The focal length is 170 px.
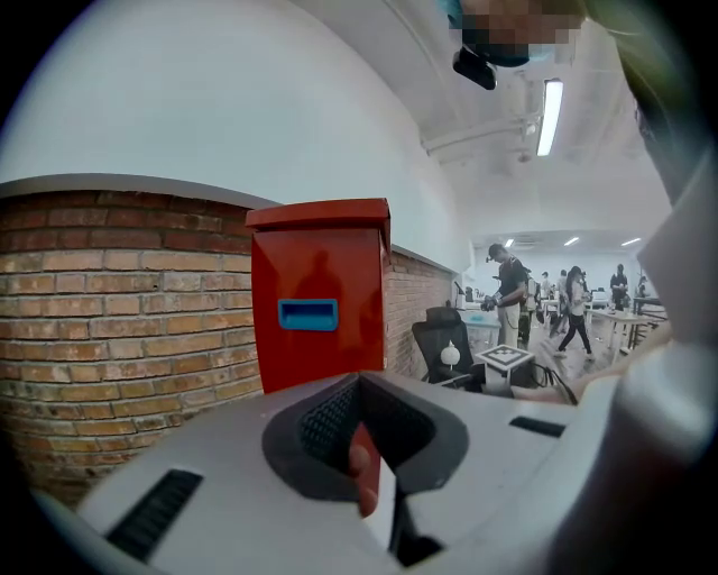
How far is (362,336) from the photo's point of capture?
18.8cm

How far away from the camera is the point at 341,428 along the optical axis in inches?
3.22

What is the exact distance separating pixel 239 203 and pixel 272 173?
0.429ft

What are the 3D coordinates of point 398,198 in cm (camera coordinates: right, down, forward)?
(26.9, -57.8, 99.6)

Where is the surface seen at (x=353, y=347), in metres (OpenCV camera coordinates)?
(-0.003, 0.069, 0.190)

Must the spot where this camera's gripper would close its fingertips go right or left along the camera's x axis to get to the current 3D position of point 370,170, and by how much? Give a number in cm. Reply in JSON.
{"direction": "right", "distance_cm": 6.4}

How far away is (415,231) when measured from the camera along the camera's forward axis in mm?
1188

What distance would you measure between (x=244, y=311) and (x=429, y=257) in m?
1.398

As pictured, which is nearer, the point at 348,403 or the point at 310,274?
the point at 348,403

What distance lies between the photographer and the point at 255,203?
42.4 centimetres

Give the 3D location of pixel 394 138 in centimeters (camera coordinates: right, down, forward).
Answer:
(27.6, -110.2, 99.3)

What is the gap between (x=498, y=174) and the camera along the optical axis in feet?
6.781

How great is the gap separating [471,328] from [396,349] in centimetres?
124.1

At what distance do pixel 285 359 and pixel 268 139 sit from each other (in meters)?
0.601

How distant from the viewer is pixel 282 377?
0.691 feet

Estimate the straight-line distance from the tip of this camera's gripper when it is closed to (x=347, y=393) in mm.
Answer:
25

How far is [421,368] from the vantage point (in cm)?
179.7

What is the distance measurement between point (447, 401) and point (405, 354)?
1.511 meters

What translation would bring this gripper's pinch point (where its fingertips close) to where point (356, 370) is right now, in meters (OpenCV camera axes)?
(-0.009, 0.044, 0.080)

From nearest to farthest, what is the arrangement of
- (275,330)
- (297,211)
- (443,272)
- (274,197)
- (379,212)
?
(379,212), (297,211), (275,330), (274,197), (443,272)

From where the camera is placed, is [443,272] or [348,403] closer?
[348,403]

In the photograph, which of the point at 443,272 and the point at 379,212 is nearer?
the point at 379,212

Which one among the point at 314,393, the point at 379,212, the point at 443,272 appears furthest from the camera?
the point at 443,272

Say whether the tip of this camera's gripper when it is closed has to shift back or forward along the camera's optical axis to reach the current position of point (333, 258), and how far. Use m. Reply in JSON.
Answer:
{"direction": "forward", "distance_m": 0.082}

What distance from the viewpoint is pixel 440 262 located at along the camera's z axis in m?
1.685

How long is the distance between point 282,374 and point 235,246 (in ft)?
1.505

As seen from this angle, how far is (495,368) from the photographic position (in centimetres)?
16.4
